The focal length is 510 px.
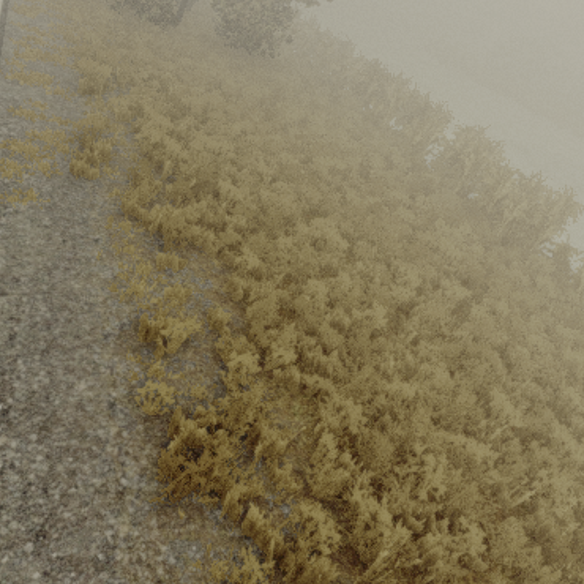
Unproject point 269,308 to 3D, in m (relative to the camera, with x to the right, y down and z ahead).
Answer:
(-0.33, 0.19, 7.61)

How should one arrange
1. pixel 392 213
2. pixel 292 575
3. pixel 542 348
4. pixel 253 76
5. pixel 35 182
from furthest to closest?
pixel 253 76, pixel 392 213, pixel 542 348, pixel 35 182, pixel 292 575

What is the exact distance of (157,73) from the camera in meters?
14.4

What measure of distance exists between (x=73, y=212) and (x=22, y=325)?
262 centimetres

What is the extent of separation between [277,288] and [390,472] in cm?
358

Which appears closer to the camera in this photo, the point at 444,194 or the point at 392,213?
the point at 392,213

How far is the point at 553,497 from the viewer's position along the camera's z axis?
270 inches

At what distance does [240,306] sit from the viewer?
7.97 metres

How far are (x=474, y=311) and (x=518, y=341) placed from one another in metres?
1.14

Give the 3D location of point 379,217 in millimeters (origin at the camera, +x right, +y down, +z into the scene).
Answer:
(2075, -1834, 11752)

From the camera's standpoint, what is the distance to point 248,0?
61.0ft

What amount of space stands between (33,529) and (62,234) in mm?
4276

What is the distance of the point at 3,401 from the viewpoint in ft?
17.3

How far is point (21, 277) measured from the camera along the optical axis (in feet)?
21.6

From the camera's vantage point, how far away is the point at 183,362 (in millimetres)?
6512

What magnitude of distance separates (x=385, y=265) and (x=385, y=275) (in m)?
0.42

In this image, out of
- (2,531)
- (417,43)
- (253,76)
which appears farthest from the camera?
(417,43)

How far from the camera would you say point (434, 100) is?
107ft

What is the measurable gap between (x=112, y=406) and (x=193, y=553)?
5.56ft

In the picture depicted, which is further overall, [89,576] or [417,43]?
[417,43]

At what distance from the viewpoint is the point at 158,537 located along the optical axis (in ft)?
16.0

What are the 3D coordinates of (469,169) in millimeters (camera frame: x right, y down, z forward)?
(5616, -3927, 15458)
